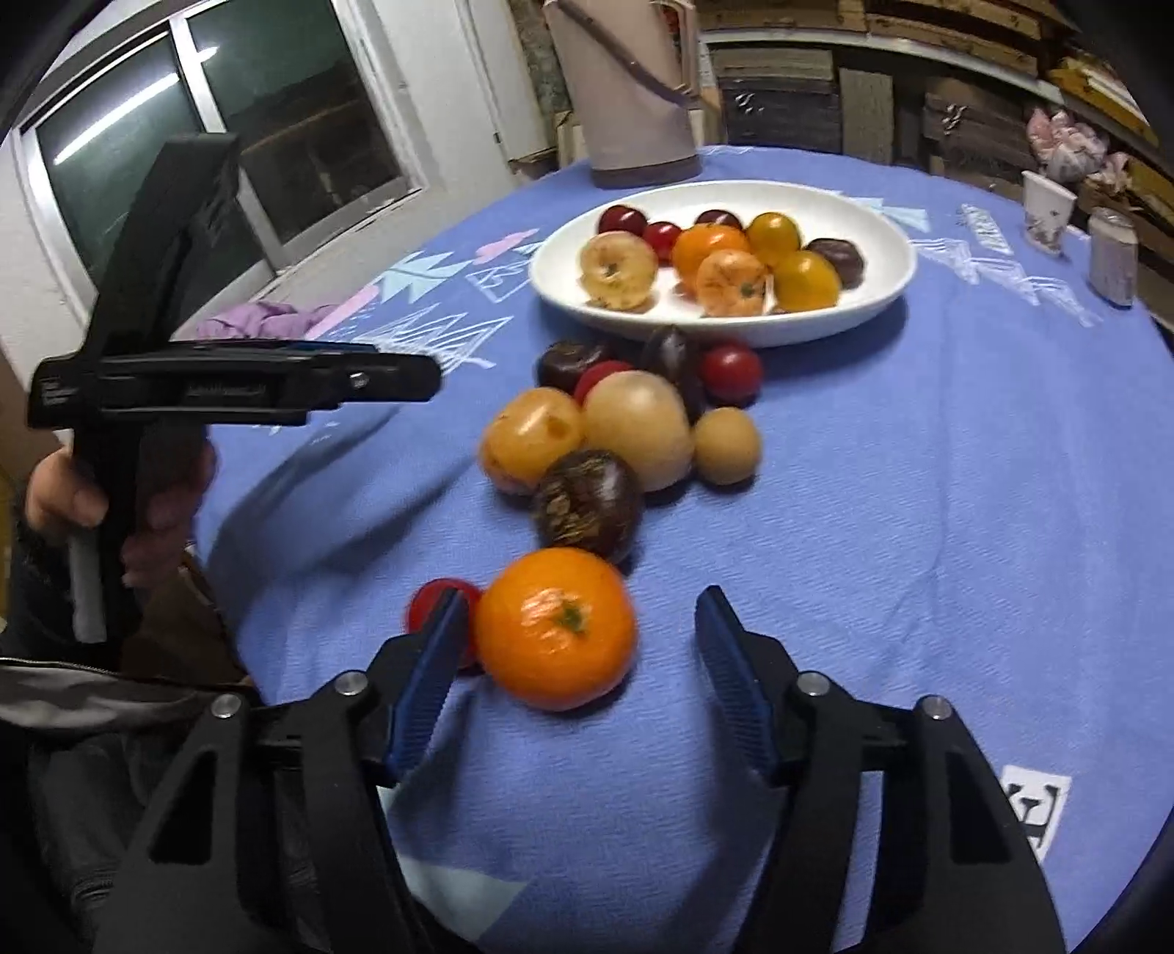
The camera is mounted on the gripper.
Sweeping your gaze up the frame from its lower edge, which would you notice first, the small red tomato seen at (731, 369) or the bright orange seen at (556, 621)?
the bright orange
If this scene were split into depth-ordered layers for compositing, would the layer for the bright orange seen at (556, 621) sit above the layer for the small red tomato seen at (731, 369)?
yes
